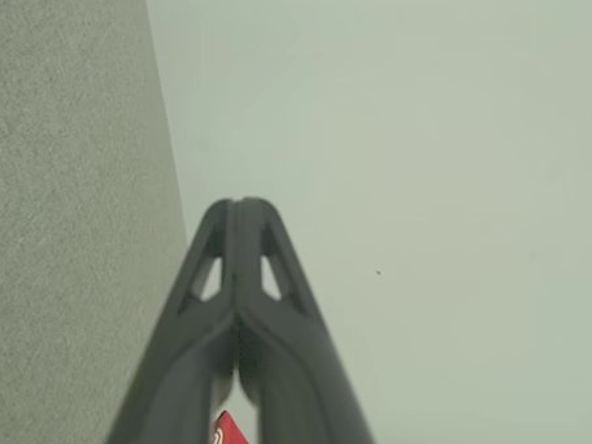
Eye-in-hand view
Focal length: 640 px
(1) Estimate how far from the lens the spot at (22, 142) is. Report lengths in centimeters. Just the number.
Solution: 21.0
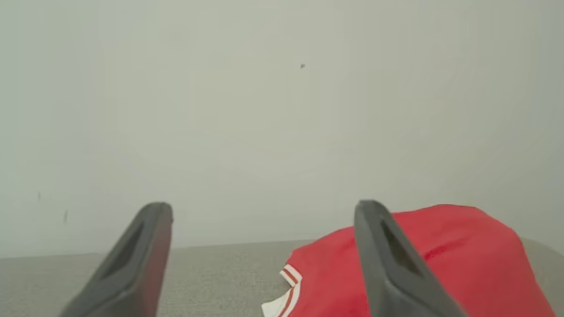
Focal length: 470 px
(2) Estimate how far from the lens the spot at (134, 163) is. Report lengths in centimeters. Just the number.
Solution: 65.2
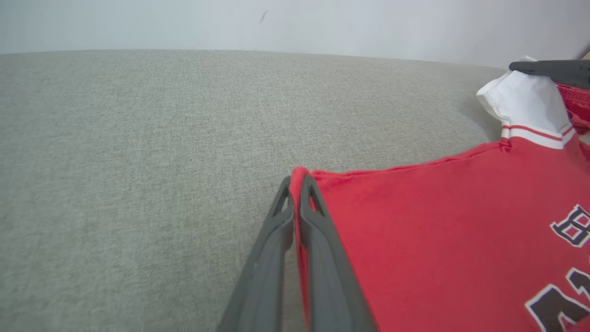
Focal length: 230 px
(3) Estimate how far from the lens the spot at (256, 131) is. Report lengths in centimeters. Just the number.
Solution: 17.9
